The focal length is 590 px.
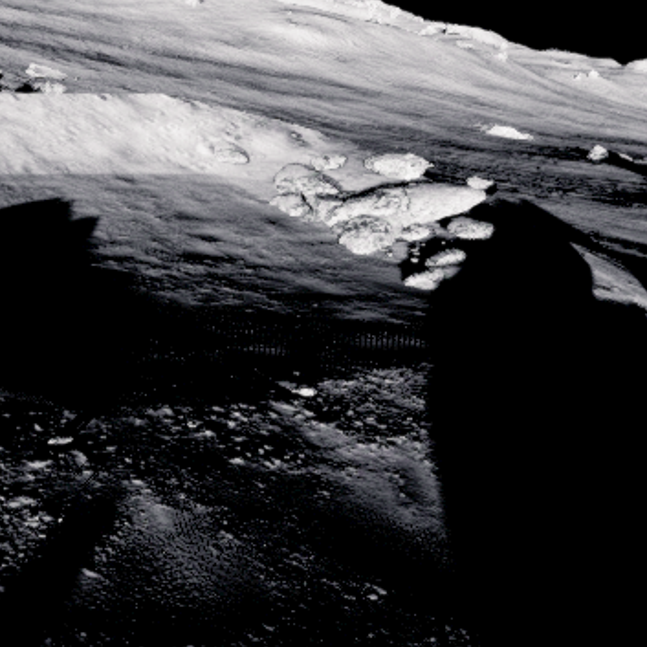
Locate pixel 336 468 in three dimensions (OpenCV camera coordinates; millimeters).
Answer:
(68, 1042, 4301)

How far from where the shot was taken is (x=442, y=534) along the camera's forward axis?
3.98 m

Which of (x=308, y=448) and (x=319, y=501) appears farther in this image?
(x=308, y=448)

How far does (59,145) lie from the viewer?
43.9 ft

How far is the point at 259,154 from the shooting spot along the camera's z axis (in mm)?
15587

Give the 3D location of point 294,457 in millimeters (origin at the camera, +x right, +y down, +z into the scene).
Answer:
(-235, 970, 4288)

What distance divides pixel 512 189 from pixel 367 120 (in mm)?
32860

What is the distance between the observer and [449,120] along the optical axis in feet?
245

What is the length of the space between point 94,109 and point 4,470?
14.0m

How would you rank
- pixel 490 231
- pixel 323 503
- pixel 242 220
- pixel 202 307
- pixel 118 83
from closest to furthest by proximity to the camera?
pixel 323 503 → pixel 202 307 → pixel 490 231 → pixel 242 220 → pixel 118 83

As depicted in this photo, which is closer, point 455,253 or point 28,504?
point 28,504

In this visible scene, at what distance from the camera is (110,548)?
9.95 feet

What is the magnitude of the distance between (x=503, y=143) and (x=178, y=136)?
51.3m

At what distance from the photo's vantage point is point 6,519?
308cm

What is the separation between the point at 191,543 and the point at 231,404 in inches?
62.8

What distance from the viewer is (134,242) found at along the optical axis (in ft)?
30.8

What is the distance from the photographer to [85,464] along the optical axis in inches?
142

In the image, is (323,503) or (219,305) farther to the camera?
(219,305)

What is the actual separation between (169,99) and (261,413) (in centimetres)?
1446

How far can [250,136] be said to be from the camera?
16010mm

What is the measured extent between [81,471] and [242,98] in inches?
2328

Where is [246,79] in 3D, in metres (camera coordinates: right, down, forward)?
(-9.55, -29.43, 69.70)

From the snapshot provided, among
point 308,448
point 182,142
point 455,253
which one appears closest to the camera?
point 308,448
